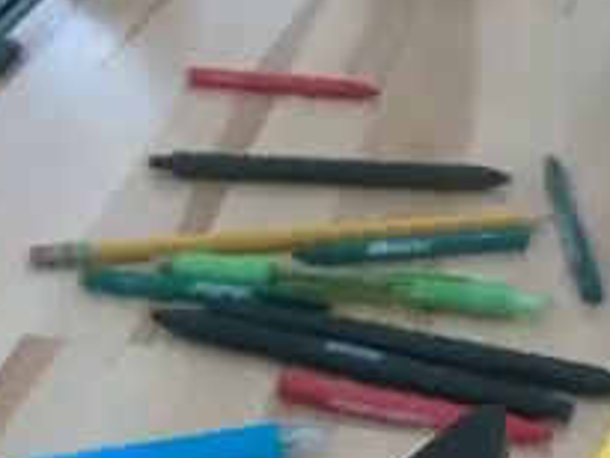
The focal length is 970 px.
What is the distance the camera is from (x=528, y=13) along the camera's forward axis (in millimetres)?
518

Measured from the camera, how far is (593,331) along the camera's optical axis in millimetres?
326

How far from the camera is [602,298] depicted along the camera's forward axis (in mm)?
338

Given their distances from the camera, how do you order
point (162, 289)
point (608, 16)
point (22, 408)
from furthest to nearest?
point (608, 16) > point (162, 289) > point (22, 408)

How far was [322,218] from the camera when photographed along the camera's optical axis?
0.388 meters

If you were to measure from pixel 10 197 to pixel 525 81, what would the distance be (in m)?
0.230

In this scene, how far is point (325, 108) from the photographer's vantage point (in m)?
0.453

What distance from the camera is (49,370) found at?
0.336 metres

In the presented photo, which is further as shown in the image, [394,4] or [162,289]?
[394,4]

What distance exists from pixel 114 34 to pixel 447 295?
25.9 cm

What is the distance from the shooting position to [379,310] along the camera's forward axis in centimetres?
34.4

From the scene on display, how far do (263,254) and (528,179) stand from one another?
0.377 ft

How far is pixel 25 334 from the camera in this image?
350mm

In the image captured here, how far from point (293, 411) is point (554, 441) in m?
0.083

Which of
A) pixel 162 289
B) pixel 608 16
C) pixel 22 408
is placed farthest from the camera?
pixel 608 16

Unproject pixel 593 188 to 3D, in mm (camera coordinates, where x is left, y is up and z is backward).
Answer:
(-120, 17, -391)

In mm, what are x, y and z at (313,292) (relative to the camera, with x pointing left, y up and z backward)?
(-5, -23, -348)

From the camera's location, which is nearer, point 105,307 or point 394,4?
point 105,307

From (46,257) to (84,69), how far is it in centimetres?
14.1

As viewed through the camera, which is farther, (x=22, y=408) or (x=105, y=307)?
(x=105, y=307)

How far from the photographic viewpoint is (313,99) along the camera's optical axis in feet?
1.503

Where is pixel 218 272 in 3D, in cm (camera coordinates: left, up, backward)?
(2.8, -1.5, -35.5)

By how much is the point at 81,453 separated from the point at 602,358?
0.538 feet
